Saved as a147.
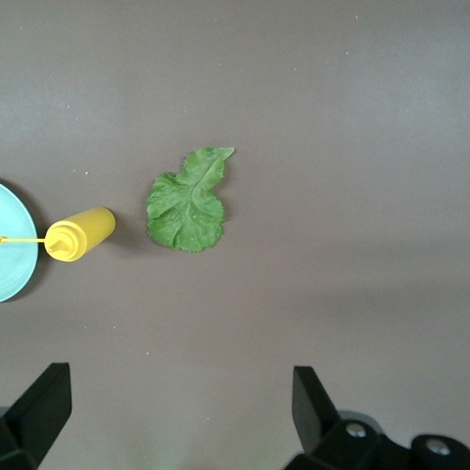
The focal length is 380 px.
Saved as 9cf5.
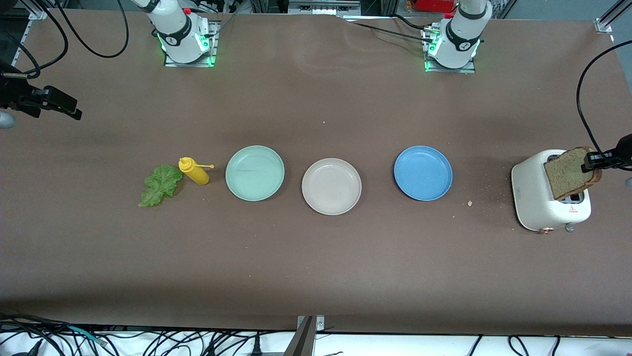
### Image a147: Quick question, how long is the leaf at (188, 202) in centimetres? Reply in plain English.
In the real world, the longest dimension of the leaf at (188, 202) is about 14.5 centimetres.

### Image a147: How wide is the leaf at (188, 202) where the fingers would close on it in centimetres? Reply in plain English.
The real width of the leaf at (188, 202) is roughly 10.0 centimetres.

